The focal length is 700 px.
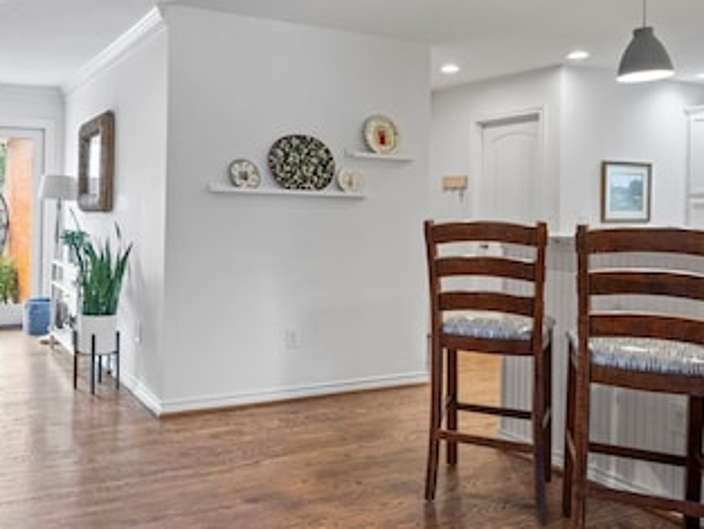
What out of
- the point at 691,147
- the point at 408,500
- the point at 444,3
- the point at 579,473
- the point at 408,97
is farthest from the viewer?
the point at 691,147

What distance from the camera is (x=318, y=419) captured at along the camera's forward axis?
13.2ft

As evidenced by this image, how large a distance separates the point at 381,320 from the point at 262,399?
990 mm

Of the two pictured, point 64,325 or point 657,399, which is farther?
point 64,325

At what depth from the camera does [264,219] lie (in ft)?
13.8

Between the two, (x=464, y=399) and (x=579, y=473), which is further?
(x=464, y=399)

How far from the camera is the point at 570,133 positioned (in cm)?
586

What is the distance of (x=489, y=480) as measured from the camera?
3283 mm

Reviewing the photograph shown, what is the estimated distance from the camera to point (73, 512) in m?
2.64

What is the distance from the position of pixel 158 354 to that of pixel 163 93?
4.97ft

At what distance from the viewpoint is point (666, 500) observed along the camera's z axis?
2.43 metres

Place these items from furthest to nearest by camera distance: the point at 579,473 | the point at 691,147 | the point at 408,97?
the point at 691,147
the point at 408,97
the point at 579,473

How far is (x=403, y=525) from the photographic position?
276cm

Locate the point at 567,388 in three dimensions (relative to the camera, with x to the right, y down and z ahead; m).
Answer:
(0.84, 0.49, 3.05)

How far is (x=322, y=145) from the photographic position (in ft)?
14.5

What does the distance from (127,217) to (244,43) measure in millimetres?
1394

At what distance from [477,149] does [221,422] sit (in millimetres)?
3700

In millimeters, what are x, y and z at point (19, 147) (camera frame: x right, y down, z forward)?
(-3253, -1136, 6299)

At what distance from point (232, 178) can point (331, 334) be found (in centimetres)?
121

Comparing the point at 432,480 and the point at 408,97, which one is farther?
the point at 408,97

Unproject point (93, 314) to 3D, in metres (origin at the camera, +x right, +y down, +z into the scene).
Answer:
(-1.66, 0.32, 4.29)

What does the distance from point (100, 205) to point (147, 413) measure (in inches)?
66.5

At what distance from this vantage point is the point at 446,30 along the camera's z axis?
14.9 feet
